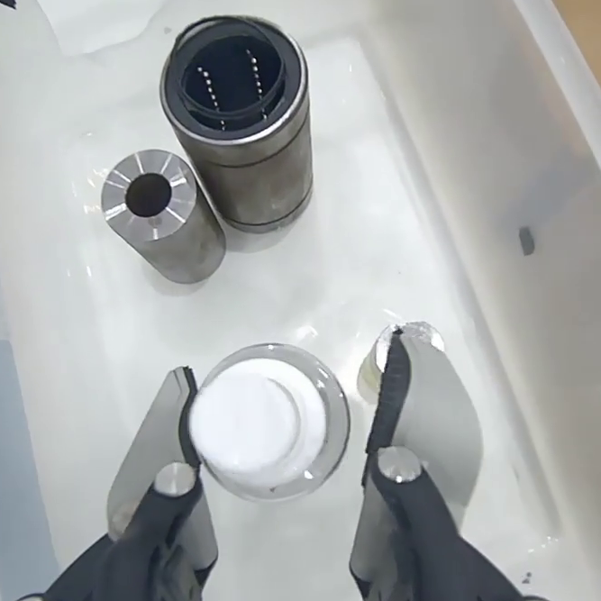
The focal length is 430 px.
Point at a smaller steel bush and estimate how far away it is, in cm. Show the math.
Location: (161, 218)
Endpoints: (135, 250), (197, 183)
Apparent size = √((197 - 135)² + (250 - 183)²) = 91 px
Real size ≈ 3.6 cm
Distance = focal length × real size / apparent size = 430 × 3.6 / 91 = 17.0 cm
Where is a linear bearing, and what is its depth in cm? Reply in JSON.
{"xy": [242, 129], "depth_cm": 14.8}
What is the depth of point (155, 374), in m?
0.206
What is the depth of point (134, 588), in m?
0.067
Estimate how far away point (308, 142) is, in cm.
17.2
